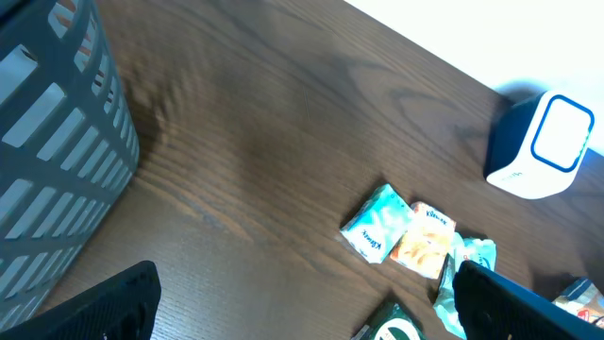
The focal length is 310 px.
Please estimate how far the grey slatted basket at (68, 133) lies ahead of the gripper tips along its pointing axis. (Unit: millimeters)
approximately 77 millimeters

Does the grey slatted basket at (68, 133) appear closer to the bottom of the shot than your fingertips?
no

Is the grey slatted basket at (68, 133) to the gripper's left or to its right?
left

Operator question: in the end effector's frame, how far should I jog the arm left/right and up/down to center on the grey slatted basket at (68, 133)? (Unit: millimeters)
left 121 millimeters, up 21 millimeters

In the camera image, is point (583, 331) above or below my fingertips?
below

